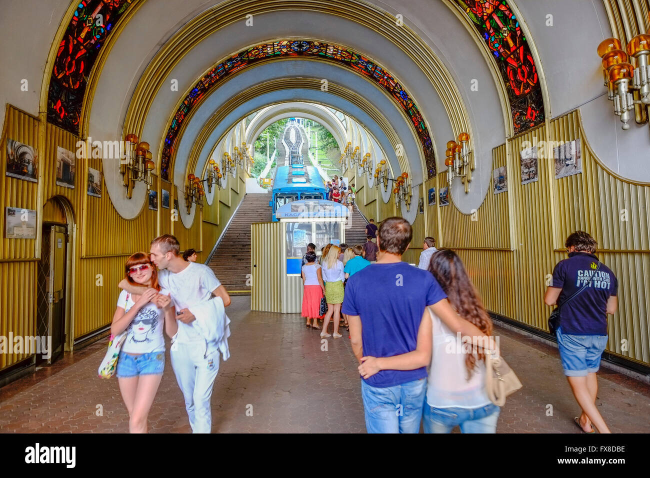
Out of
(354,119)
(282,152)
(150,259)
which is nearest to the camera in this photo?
(150,259)

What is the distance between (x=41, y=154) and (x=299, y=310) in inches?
240

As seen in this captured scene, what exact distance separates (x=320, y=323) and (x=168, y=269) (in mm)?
5779

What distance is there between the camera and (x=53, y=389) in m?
4.21

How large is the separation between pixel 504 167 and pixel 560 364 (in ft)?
12.4

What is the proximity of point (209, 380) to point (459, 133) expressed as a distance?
307 inches

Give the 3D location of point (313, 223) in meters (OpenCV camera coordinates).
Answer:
(-0.30, -0.40, 9.23)

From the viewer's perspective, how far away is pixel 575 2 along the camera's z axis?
4.70 metres

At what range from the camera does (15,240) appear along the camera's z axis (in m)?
4.51

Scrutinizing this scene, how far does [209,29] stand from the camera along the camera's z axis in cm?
811

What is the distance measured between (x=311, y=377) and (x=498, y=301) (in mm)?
4754

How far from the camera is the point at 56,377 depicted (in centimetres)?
466

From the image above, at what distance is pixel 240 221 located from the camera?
822 inches

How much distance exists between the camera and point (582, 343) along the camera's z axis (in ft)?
9.02

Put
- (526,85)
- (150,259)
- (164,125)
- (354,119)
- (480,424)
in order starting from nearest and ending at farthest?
(480,424) → (150,259) → (526,85) → (164,125) → (354,119)

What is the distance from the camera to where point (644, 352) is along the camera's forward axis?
4.18m

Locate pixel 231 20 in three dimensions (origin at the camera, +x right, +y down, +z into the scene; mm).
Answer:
(-2145, -5032, 8195)

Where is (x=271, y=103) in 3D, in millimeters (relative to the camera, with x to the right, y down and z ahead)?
(-2207, -5573, 14625)

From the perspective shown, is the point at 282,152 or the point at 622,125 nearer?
the point at 622,125

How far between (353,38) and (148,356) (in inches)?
376

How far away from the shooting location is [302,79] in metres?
12.8

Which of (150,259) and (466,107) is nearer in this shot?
(150,259)

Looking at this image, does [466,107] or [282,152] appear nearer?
[466,107]
